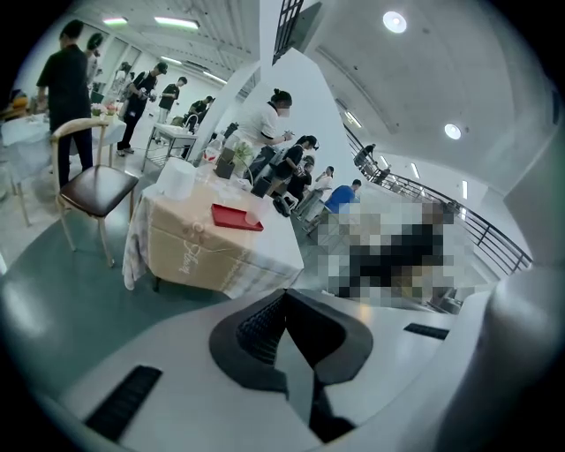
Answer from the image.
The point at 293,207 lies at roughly 3.40 metres from the camera.
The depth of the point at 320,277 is 1.87 metres.
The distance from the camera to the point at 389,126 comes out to 3.54 metres.
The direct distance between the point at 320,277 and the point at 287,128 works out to 3.25 metres.
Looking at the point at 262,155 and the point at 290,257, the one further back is the point at 262,155.
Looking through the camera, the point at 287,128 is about 2.76 metres away.
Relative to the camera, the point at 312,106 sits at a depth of 2.55 metres.
